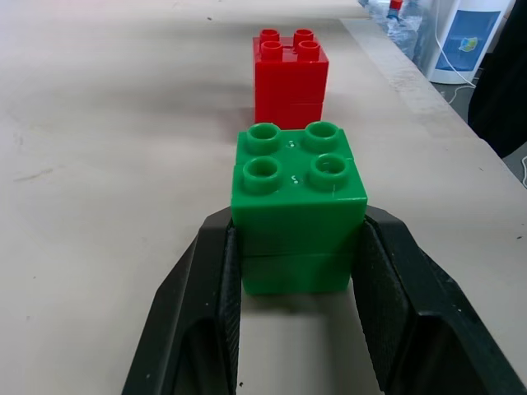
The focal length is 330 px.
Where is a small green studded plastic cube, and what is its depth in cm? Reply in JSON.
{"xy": [299, 199], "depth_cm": 7.9}
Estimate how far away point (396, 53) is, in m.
0.239
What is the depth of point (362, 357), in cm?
8.1
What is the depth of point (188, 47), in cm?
23.2
